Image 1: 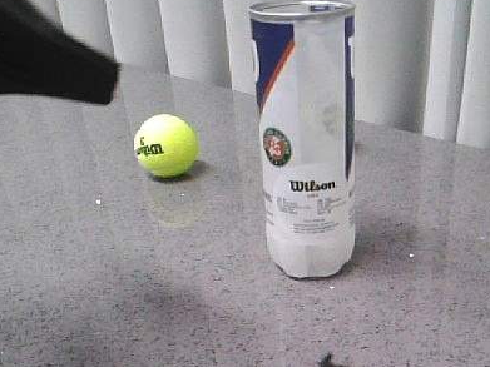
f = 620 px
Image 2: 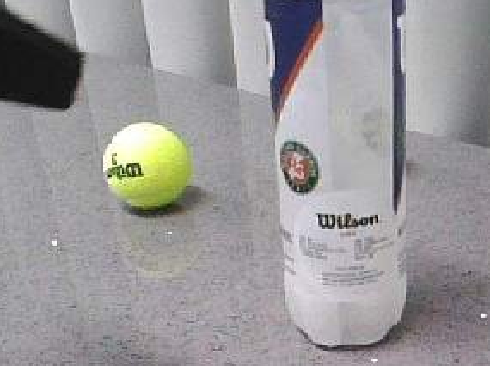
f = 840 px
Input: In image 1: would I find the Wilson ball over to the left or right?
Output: left
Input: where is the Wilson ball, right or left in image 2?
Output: left
